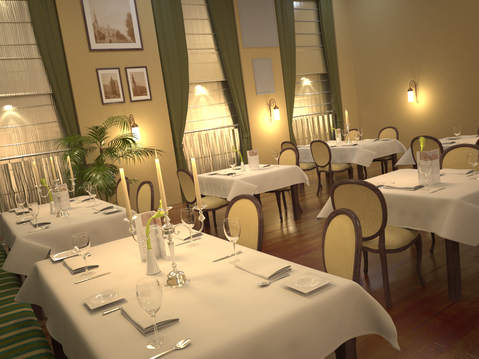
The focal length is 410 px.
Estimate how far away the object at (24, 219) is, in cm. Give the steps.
Opposite edges: (15, 221), (34, 217)
Physical size ≈ 18.6 cm
Size in the image = √((34 - 15)² + (221 - 217)²) = 19 px
Distance = focal length × physical size / size in the image = 410 × 18.6 / 19 = 401.4 cm
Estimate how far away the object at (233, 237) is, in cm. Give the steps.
Opposite edges: (232, 217), (232, 263)
Physical size ≈ 23.7 cm
Size in the image = 263 - 217 = 46 px
Distance = focal length × physical size / size in the image = 410 × 23.7 / 46 = 211.2 cm
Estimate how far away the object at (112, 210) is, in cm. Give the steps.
Opposite edges: (100, 212), (122, 208)
Physical size ≈ 21.5 cm
Size in the image = √((122 - 100)² + (212 - 208)²) = 22 px
Distance = focal length × physical size / size in the image = 410 × 21.5 / 22 = 400.7 cm
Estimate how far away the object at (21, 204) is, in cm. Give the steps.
Opposite edges: (19, 191), (24, 216)
Physical size ≈ 26.9 cm
Size in the image = √((24 - 19)² + (216 - 191)²) = 25 px
Distance = focal length × physical size / size in the image = 410 × 26.9 / 25 = 441.2 cm
